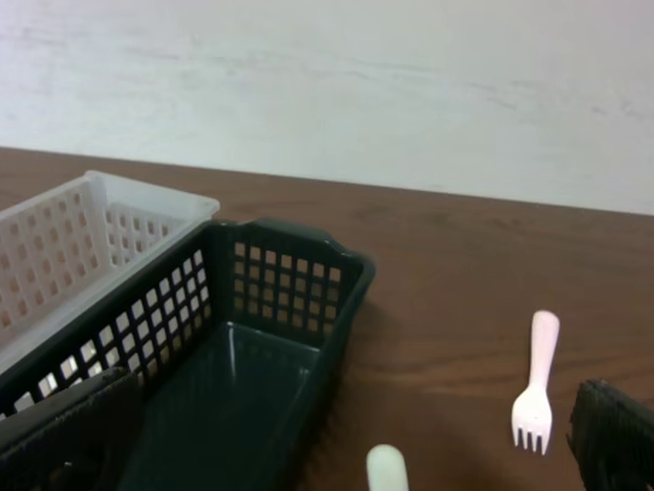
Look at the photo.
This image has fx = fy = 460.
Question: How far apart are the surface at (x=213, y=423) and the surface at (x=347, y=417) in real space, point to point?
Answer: 3.3 in

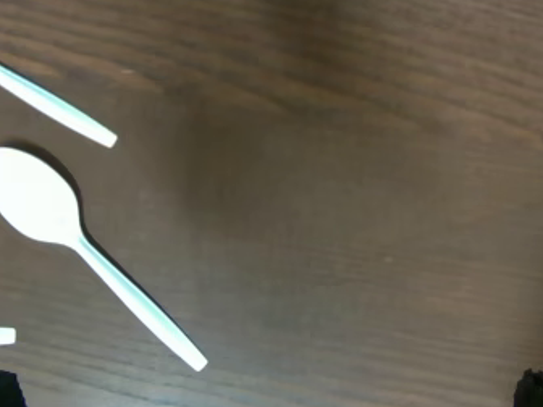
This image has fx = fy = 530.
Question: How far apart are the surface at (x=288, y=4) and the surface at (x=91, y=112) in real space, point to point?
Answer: 5.5 in

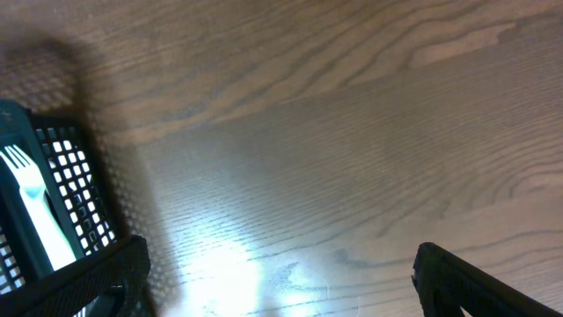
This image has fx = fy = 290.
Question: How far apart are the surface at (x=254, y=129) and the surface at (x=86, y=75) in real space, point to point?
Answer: 7.1 in

